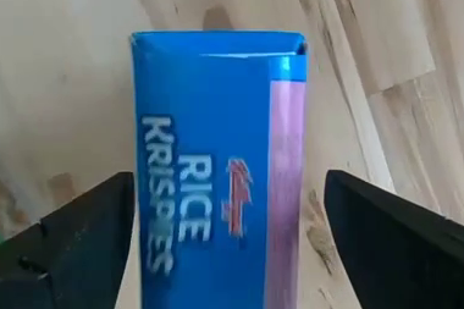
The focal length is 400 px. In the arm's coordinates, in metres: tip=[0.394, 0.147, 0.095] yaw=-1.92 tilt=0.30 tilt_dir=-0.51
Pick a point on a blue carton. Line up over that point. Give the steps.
Blue carton: at (220, 79)
Spot straight below the gripper: (235, 187)
Offset right in the image ≈ -0.007 m
Offset up in the image ≈ 0.028 m
Image right, in the arm's axes = (cos(yaw), sin(yaw)) = (cos(-1.92), sin(-1.92)) = (-0.342, -0.940)
Image up, in the arm's axes = (-sin(yaw), cos(yaw)) = (0.940, -0.342)
Move = offset right × image right + offset up × image up = -0.007 × (-0.342, -0.940) + 0.028 × (0.940, -0.342) = (0.029, -0.003) m
New position = tip + move = (0.394, 0.147) + (0.029, -0.003) = (0.423, 0.144) m
Distance to move = √(0.029² + (-0.003)²) = 0.029 m
Already lined up (within 0.02 m)? 0.029 ≥ 0.02, so no
